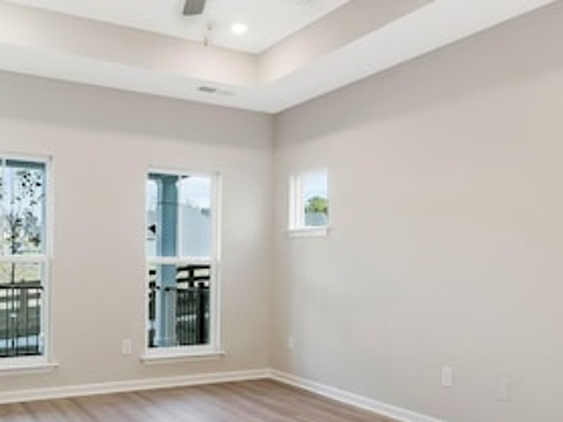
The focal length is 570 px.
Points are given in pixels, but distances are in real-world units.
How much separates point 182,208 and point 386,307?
238 centimetres

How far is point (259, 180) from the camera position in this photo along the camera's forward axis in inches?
239

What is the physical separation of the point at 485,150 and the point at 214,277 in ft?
9.40

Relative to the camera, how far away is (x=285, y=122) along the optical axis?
19.9 ft

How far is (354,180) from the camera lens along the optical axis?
16.8 ft

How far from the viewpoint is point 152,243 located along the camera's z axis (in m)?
5.57

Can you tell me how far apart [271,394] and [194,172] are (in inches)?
90.5

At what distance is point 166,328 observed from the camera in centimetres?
578

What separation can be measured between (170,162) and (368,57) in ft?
6.75

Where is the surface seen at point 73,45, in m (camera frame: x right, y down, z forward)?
(-1.63, -1.27, 4.38)

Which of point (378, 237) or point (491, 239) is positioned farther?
point (378, 237)

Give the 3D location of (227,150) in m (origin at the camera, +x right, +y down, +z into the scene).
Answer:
(-0.59, -0.60, 5.86)

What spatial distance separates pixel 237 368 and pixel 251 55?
10.1 feet

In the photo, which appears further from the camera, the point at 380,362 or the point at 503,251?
the point at 380,362

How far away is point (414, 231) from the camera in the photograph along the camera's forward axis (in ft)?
14.8

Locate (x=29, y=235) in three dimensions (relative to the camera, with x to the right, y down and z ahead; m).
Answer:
(-2.26, 0.22, 4.81)

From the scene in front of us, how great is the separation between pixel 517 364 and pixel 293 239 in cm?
257

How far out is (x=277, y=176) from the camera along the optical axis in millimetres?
6102

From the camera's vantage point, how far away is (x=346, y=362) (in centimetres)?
497

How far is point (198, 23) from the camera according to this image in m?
4.62

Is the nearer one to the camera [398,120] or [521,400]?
[521,400]
